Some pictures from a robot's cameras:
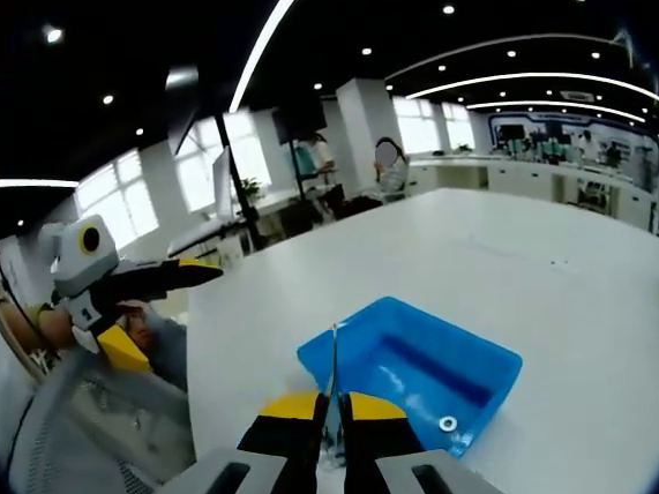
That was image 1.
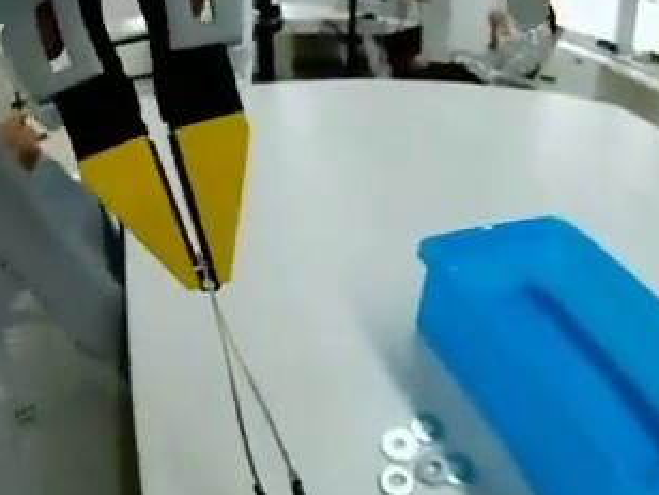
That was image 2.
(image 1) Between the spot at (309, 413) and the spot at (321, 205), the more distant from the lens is the spot at (321, 205).
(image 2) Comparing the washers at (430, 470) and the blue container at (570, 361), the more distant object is the blue container.
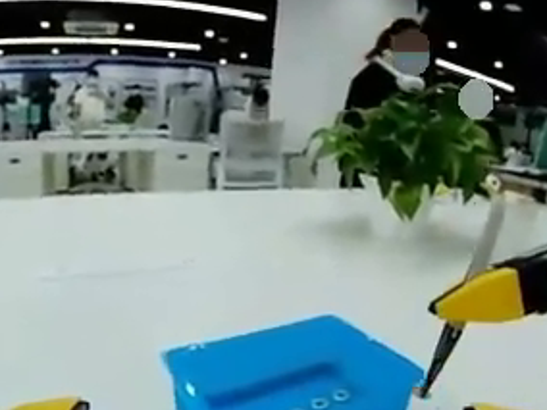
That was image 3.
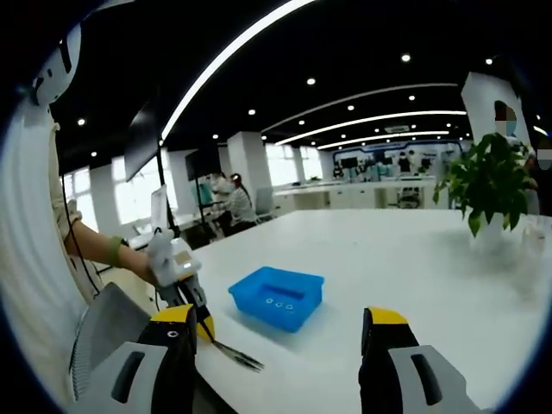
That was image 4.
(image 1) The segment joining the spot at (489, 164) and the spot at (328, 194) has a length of 1.84 metres.
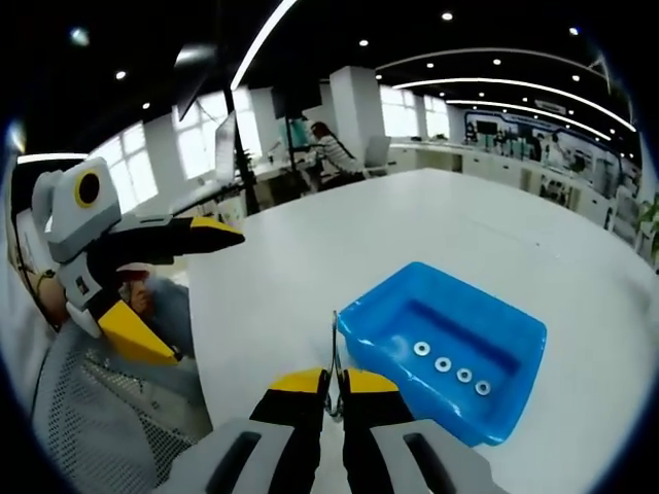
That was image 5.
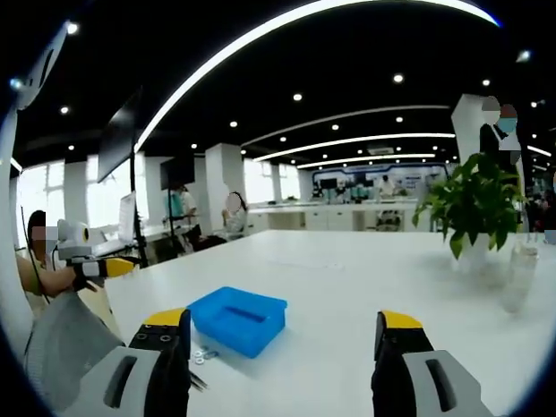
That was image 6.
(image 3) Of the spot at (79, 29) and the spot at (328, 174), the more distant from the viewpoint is the spot at (79, 29).
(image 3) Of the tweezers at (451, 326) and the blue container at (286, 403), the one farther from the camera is the blue container.
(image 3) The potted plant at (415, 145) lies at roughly 0.71 metres from the camera.
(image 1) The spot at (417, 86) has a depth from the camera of 4.12 metres.
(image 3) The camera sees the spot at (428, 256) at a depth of 0.74 metres.
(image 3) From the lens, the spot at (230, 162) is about 3.05 metres away.
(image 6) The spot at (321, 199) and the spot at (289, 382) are 5.30 metres apart.
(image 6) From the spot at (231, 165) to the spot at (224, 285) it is 4.09 metres.
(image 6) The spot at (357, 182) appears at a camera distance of 5.05 metres.
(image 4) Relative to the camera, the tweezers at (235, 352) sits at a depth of 0.24 metres.
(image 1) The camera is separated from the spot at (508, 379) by 0.12 metres.
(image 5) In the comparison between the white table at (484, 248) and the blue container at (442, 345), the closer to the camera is the blue container.
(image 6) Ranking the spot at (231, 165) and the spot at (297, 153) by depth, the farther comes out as the spot at (297, 153).
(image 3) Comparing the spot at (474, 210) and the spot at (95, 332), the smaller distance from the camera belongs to the spot at (95, 332).
